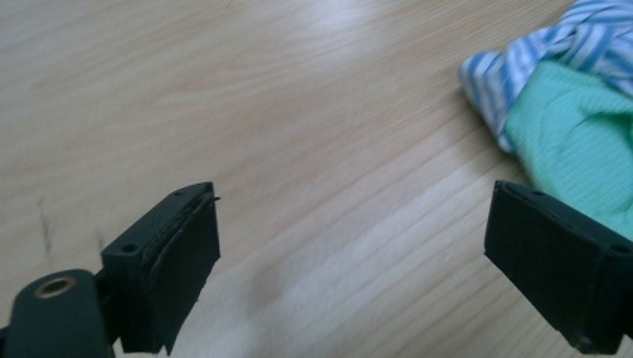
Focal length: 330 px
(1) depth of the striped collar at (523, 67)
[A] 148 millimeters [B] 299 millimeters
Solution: A
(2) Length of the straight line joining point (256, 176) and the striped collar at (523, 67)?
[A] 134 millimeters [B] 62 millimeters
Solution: A
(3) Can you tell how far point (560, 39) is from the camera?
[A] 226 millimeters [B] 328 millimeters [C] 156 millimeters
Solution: C
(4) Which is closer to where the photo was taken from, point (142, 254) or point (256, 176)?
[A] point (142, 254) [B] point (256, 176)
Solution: A
